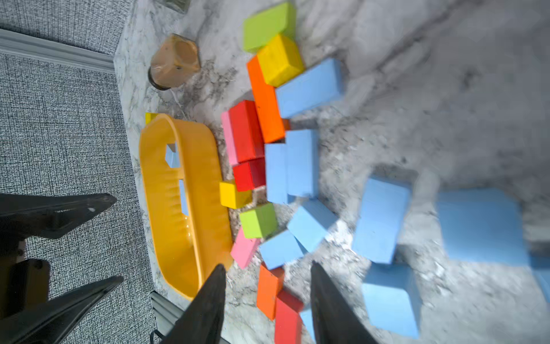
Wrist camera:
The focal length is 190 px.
Is the green block at pixel (272, 22) on the right-hand or left-hand side of the blue brick at pixel (390, 289) in this picture?
left
From the camera's view, is the blue block at pixel (316, 87) to the right of my hand? Yes or no?
yes
Judging by the photo, is the yellow cube at pixel (279, 59) more to the left or more to the right than the blue brick at pixel (390, 289)?
left
I need the gripper to get closer to the blue brick at pixel (390, 289). In the image, should it go down or up?
down
Should the green block at pixel (272, 22) go down or up in the frame in order to reach the blue brick at pixel (390, 289)?
down
